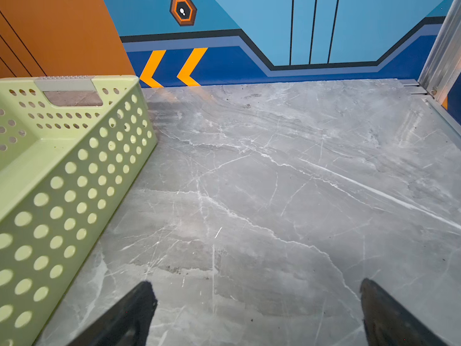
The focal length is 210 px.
What's the distance from my viewpoint to the green basket at pixel (44, 184)? No need to be exact. Reply in plain English.
Answer: Approximately 149 millimetres.
Sideways adjustment for the green basket at pixel (44, 184)? No need to be exact. Reply in plain English.
Answer: Close to 152 millimetres to the left.
